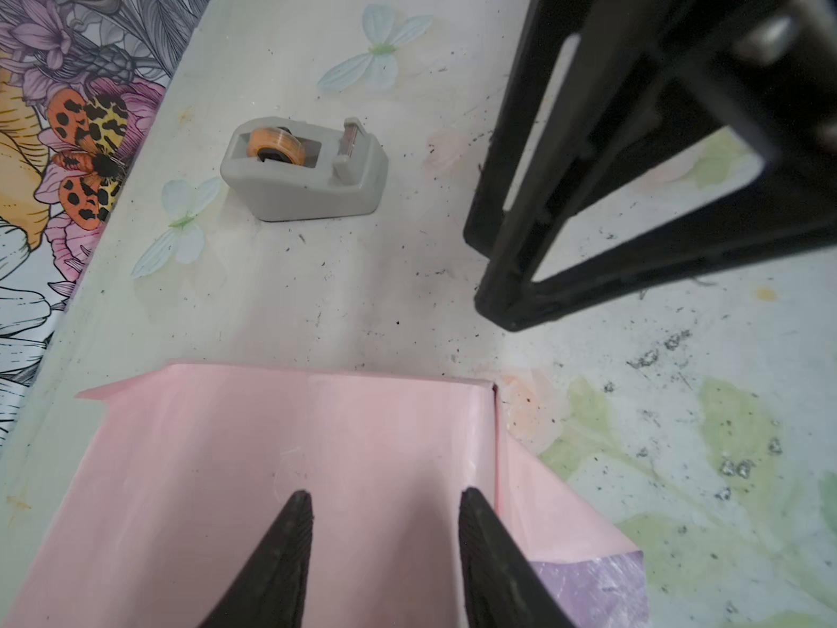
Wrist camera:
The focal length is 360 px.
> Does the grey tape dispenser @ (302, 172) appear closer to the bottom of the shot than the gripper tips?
no
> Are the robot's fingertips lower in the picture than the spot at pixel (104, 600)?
no
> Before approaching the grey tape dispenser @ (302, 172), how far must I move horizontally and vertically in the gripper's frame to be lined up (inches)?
left by 2.2 inches, up by 2.1 inches
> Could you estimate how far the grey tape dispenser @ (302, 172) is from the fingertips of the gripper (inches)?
approximately 8.8 inches
